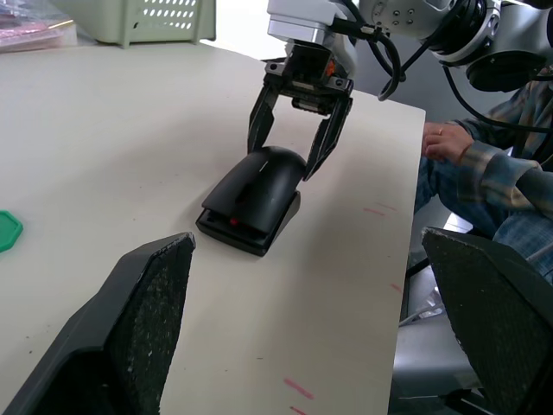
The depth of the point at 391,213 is 0.32m.
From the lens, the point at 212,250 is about 0.23m away.
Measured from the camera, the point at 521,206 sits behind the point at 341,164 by 0.27m.
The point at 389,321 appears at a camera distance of 0.21m.
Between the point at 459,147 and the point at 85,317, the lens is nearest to the point at 85,317.
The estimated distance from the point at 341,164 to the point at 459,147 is 0.52m.
